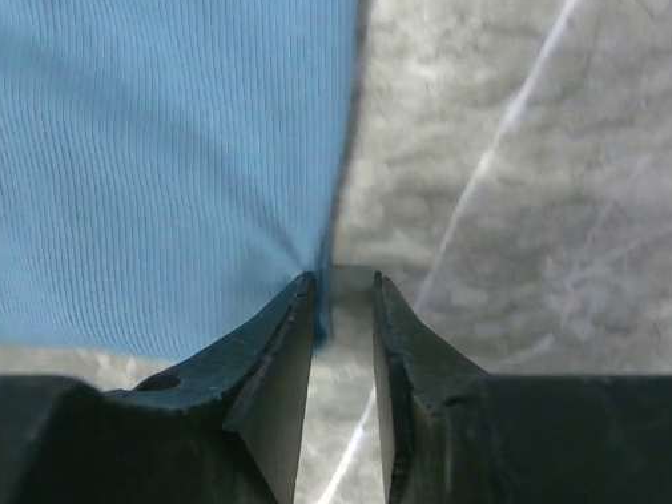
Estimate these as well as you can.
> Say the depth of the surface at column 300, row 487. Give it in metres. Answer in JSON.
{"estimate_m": 0.187}
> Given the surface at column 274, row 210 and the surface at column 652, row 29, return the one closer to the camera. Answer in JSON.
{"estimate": "surface at column 652, row 29"}
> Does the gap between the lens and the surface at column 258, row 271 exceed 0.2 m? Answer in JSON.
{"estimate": false}
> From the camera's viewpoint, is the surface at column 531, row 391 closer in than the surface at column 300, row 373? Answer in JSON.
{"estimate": true}
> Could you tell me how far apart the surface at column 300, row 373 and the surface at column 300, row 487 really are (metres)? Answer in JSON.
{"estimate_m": 0.076}
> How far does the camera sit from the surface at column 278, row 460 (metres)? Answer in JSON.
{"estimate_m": 0.102}
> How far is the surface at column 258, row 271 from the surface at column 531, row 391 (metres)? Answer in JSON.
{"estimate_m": 0.126}
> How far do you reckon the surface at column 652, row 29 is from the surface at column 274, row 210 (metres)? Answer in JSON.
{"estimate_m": 0.103}
